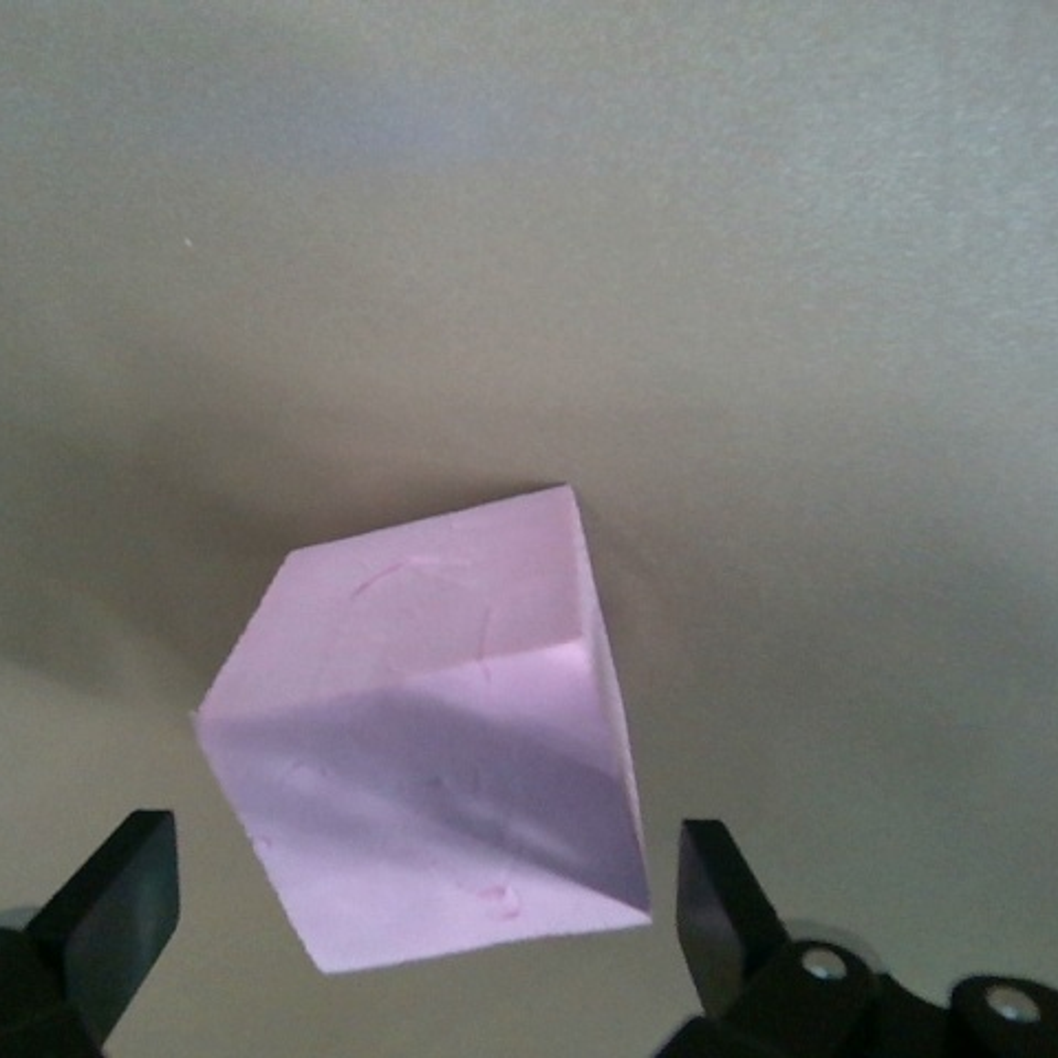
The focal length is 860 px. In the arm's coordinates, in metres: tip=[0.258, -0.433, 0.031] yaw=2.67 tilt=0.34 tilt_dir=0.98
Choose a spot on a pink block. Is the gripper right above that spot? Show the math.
Pink block: at (430, 741)
Spot straight below the gripper: (429, 861)
Gap right in the image ~ 0.005 m
Gap up in the image ~ 0.046 m
Image right, in the arm's axes = (cos(yaw), sin(yaw)) = (cos(2.67), sin(2.67)) = (-0.891, 0.454)
Image up, in the arm's axes = (-sin(yaw), cos(yaw)) = (-0.454, -0.891)
Move = gap right * image right + gap up * image up = 0.005 * (-0.891, 0.454) + 0.046 * (-0.454, -0.891) = (-0.025, -0.039) m
New position = tip + move = (0.258, -0.433) + (-0.025, -0.039) = (0.233, -0.472) m
Distance to move = sqrt((-0.025)**2 + (-0.039)**2) = 0.046 m
Lined up (within 0.02 m)? 0.046 >= 0.02, so no
